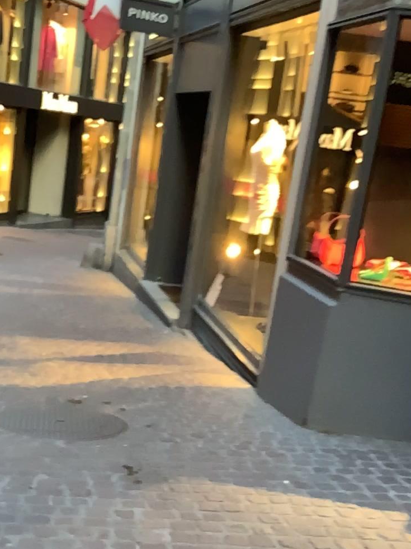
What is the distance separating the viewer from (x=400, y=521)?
359cm

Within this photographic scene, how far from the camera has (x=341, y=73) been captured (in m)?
5.11

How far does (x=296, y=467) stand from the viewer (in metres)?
4.21

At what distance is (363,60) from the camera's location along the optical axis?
16.0ft

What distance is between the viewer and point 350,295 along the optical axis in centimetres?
496

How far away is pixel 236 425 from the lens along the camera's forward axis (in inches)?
191

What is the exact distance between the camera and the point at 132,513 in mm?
3343

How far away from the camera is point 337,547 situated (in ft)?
10.6
